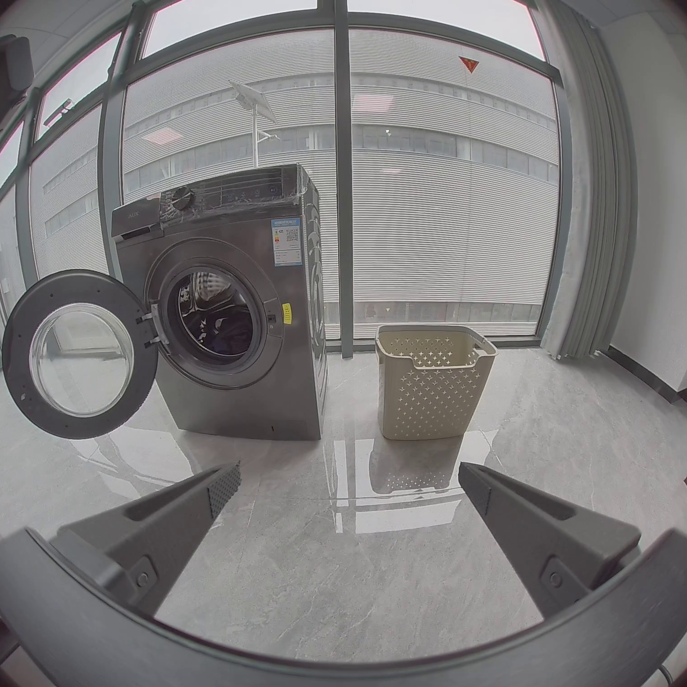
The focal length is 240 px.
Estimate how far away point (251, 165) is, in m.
1.01
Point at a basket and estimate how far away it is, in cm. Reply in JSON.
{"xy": [435, 380], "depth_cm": 67.2}
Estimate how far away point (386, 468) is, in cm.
69.7
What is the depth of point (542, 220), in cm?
111.5
